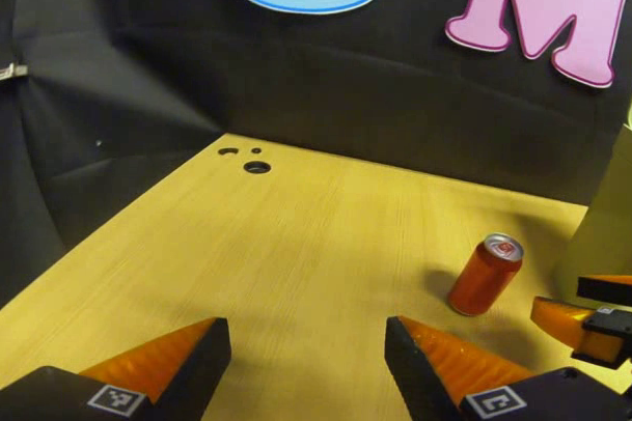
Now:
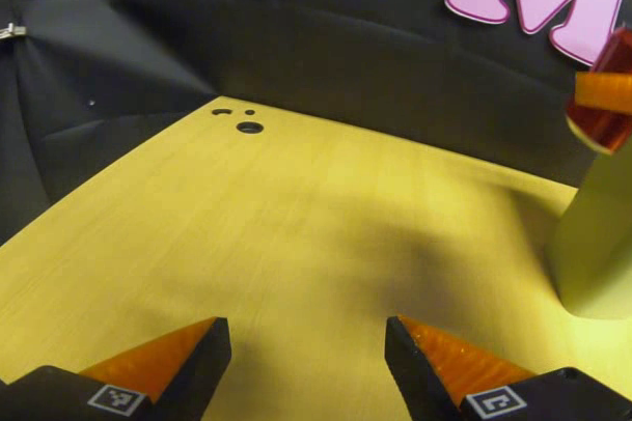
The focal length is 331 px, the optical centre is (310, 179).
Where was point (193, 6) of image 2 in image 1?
[194, 44]
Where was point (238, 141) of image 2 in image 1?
[246, 181]
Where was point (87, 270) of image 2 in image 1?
[108, 316]
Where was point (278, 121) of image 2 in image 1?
[285, 159]
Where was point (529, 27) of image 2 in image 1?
[531, 52]
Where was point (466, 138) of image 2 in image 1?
[472, 165]
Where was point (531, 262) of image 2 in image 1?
[539, 284]
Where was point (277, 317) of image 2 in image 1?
[295, 359]
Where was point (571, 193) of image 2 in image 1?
[581, 213]
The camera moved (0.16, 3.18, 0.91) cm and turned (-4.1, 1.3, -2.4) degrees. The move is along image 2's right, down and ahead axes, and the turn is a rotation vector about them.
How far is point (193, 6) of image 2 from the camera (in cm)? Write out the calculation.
Match in image 1: (194, 44)
Lens distortion: too large to triangulate
Estimated depth ≈ 55.3 cm
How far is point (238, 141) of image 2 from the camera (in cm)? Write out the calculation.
Match in image 1: (246, 181)
Lens distortion: too large to triangulate
Estimated depth ≈ 59.5 cm
